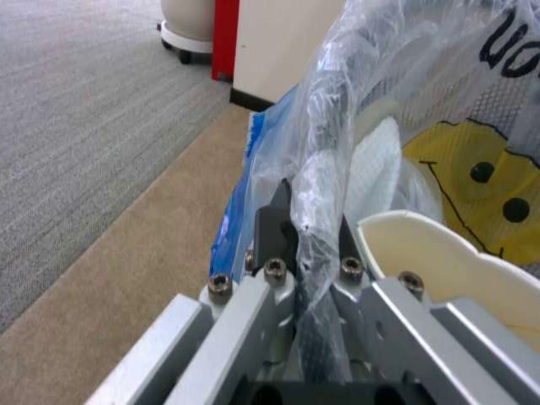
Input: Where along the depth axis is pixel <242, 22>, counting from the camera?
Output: about 38.2 in
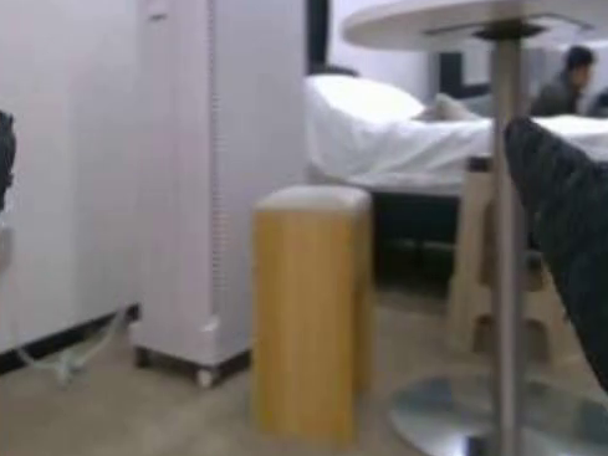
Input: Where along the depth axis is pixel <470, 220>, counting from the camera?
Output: about 74.0 in
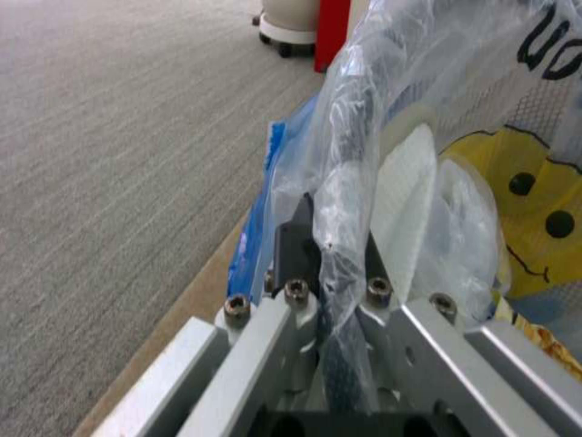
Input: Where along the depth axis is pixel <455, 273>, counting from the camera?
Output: about 6.7 in
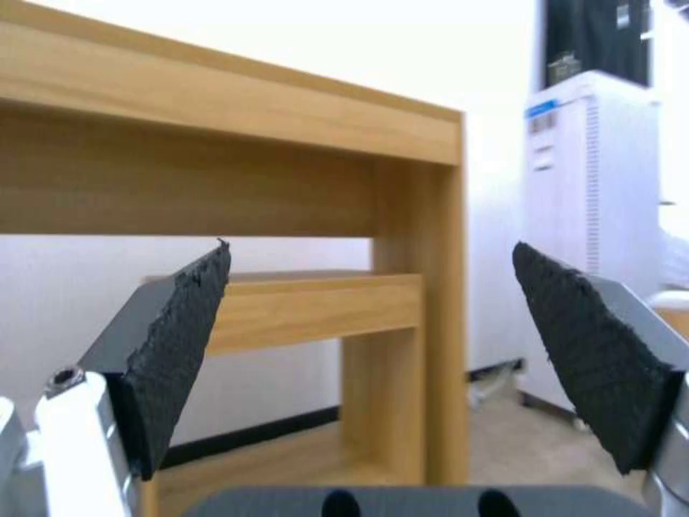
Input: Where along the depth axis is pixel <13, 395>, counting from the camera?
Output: about 33.7 in
